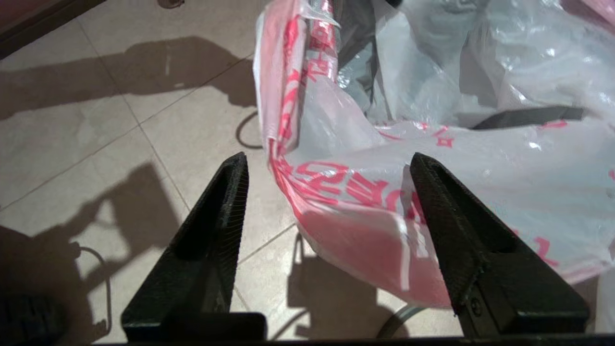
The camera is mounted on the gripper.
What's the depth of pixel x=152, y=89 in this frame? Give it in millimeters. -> 565
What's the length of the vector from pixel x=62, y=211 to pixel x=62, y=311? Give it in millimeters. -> 156
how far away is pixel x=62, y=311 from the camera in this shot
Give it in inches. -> 17.9
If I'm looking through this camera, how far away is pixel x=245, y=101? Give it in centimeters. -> 54.5
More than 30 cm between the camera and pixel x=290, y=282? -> yes
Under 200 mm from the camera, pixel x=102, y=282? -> no
